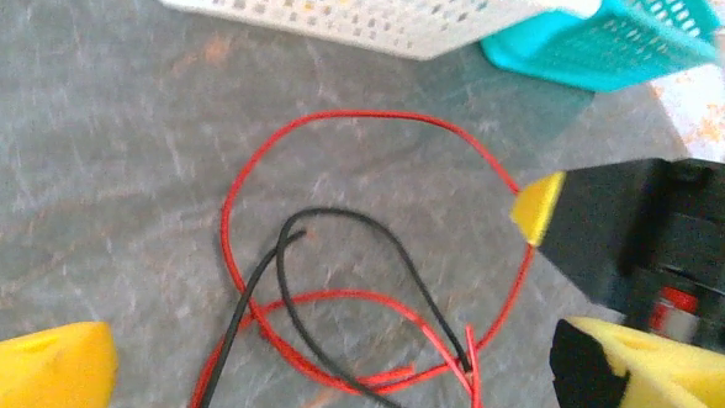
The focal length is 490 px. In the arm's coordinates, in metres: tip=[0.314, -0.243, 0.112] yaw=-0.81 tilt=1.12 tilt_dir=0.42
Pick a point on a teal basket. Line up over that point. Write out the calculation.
Teal basket: at (655, 22)
Where the gripper would land: (168, 397)
Gap right in the image ≈ 0.241 m
Gap up in the image ≈ 0.222 m
Image right, in the arm's axes = (cos(yaw), sin(yaw)) = (cos(-0.81), sin(-0.81)) = (0.689, -0.724)
Image up, in the arm's axes = (-sin(yaw), cos(yaw)) = (0.724, 0.689)
Move = gap right × image right + gap up × image up = 0.241 × (0.689, -0.724) + 0.222 × (0.724, 0.689) = (0.327, -0.022) m
New position = tip + move = (0.314, -0.243) + (0.327, -0.022) = (0.641, -0.265) m
Length of the move = √(0.327² + (-0.022)²) = 0.328 m
Lined up already (within 0.02 m)? 0.328 ≥ 0.02, so no
